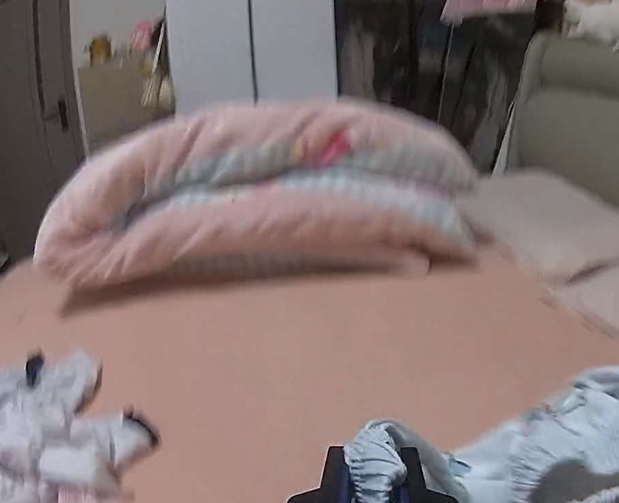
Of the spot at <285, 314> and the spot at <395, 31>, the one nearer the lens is the spot at <285, 314>.
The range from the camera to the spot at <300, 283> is 34 in.
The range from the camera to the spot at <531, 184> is 48 in.
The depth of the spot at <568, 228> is 35 in.
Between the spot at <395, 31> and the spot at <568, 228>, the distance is 64 in.
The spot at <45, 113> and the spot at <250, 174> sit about 99 in from each other.
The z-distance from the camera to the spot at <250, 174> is 34 in.
